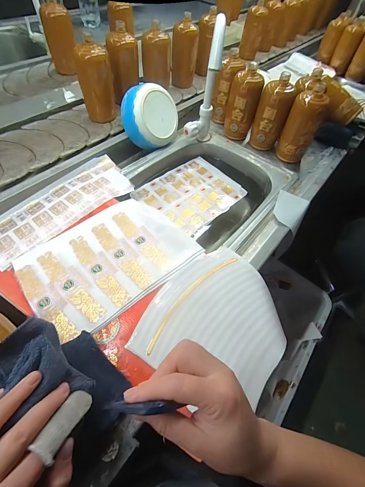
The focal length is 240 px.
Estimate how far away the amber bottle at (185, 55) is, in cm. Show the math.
Edges: (187, 11), (182, 89)
True size: about 25.3 cm
Size in pixels = sqrt((187 - 182)^2 + (89 - 11)^2) = 78 px
Depth = focal length * true size / size in pixels = 240 * 25.3 / 78 = 77.8 cm
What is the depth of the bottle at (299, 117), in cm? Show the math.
Edges: (319, 82), (287, 163)
True size: about 22.6 cm
Size in pixels = sqrt((319 - 287)^2 + (163 - 82)^2) = 87 px
Depth = focal length * true size / size in pixels = 240 * 22.6 / 87 = 62.3 cm
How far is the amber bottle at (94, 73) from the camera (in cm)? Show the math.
Edges: (85, 34), (103, 123)
True size: about 23.8 cm
Size in pixels = sqrt((103 - 85)^2 + (123 - 34)^2) = 91 px
Depth = focal length * true size / size in pixels = 240 * 23.8 / 91 = 62.8 cm
